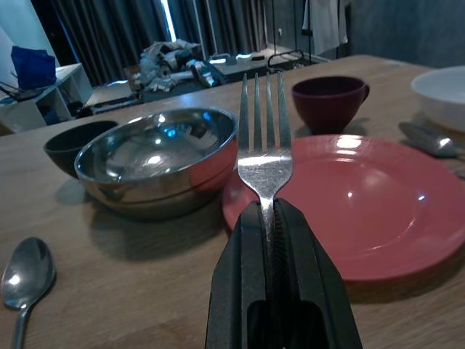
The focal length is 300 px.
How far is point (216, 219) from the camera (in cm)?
27.2
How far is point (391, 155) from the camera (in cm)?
29.9
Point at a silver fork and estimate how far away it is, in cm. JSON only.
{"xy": [264, 169], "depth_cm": 12.2}
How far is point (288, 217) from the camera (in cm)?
9.0
